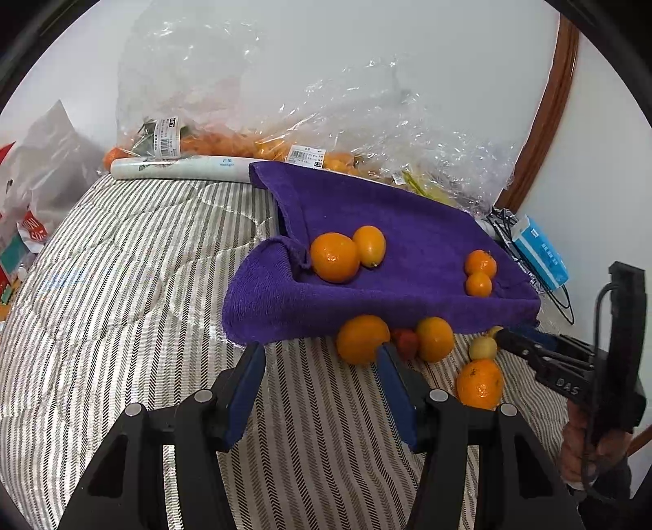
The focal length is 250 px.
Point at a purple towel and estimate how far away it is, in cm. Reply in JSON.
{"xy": [275, 299], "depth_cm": 14.2}
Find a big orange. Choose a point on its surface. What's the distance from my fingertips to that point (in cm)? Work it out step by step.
Where the fingertips would meet: at (321, 348), depth ≈ 13.1 cm
Big orange: at (333, 252), depth ≈ 18.7 cm
Forward = object depth - fingertip depth = 18.7 - 13.1 = 5.6 cm
Right of the fingertips ≈ 0.9 cm
Down from the fingertips ≈ -5.7 cm
Straight-line distance = √(forward² + right² + down²) = √(5.6² + 0.9² + (-5.7)²) = 8.0 cm
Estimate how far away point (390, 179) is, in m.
0.370
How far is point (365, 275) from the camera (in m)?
0.222
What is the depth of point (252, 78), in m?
0.275
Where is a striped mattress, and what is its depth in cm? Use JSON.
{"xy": [116, 315], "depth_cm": 13.1}
